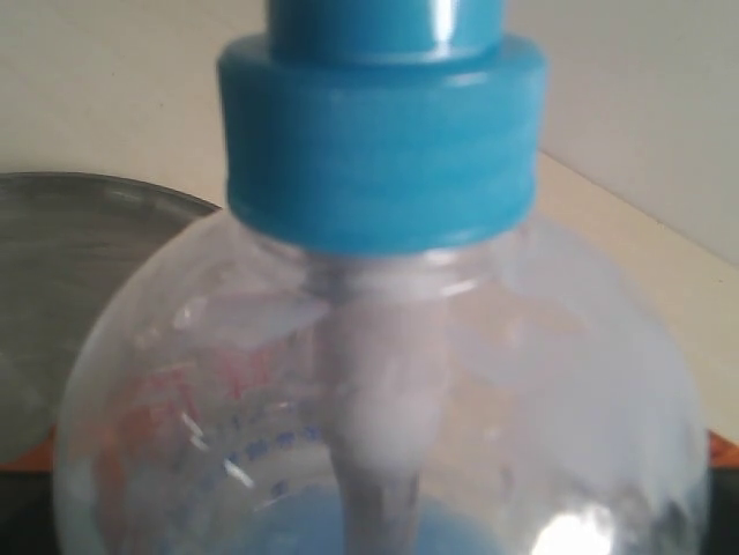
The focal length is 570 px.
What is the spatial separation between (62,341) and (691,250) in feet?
1.39

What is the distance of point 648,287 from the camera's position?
0.39 metres

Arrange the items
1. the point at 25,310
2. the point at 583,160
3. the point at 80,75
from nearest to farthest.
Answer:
the point at 25,310 < the point at 80,75 < the point at 583,160

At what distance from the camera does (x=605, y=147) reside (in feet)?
1.48

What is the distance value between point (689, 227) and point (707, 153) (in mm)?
60

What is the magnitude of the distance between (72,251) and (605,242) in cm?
34.5

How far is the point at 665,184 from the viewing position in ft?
1.43

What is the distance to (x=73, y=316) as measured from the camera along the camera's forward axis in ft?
0.87

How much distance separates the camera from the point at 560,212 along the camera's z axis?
1.401 feet

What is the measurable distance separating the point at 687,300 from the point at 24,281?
39.8 centimetres

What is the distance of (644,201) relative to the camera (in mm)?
452

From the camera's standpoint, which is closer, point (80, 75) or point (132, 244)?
point (132, 244)

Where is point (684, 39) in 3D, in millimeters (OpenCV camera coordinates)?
(212, -144, 385)

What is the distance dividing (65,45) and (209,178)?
164 mm

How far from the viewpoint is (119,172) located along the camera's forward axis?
1.105ft

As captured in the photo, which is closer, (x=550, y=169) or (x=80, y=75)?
(x=80, y=75)

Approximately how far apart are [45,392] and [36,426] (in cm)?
1.5

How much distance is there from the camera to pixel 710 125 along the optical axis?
40.1cm

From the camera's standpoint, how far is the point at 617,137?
0.44 metres

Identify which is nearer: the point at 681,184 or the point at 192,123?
the point at 192,123

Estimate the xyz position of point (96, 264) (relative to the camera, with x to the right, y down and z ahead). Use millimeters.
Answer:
(-136, 5, 287)

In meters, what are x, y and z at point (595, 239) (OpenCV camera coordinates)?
(0.164, -0.011, 0.414)

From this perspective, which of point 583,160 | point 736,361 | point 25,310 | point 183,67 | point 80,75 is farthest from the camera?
point 583,160
